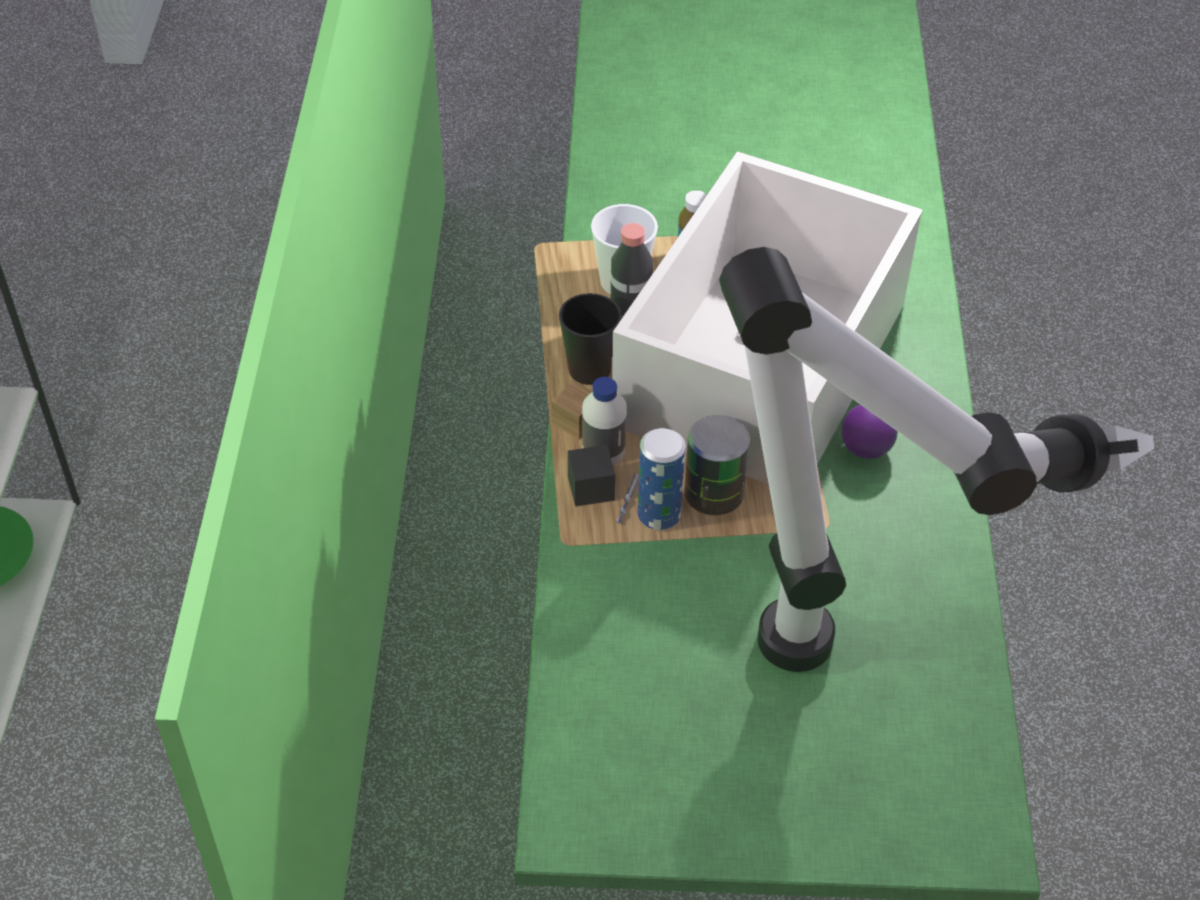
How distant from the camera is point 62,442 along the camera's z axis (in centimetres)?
323.9

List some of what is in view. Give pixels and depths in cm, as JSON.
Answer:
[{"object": "cube", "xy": [591, 475], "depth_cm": 212.6}]

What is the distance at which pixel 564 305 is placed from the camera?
2248 millimetres

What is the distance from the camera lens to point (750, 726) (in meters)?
1.953

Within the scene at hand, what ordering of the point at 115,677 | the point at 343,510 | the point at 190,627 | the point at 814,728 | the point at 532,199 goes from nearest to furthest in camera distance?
1. the point at 190,627
2. the point at 814,728
3. the point at 343,510
4. the point at 115,677
5. the point at 532,199

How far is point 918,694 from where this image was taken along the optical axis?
198.3cm

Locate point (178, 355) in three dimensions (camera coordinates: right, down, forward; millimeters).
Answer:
(-814, -183, 3389)

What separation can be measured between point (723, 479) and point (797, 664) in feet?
0.809

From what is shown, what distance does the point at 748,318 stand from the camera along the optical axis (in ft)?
5.090

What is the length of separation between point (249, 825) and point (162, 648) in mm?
1050

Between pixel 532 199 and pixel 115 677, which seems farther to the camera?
pixel 532 199

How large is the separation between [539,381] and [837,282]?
3.433 feet

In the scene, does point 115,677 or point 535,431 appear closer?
point 115,677

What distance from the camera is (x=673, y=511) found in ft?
6.926

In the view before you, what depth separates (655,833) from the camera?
186.5cm

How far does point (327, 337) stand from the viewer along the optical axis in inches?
92.08

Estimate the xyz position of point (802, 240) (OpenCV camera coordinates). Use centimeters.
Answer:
(27.5, -28.5, 238.4)

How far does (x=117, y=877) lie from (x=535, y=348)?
4.206 feet
